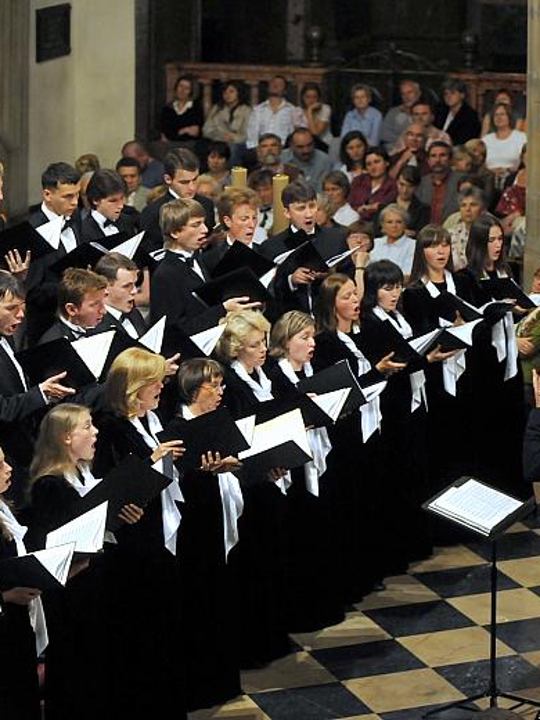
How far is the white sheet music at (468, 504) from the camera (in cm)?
803.9
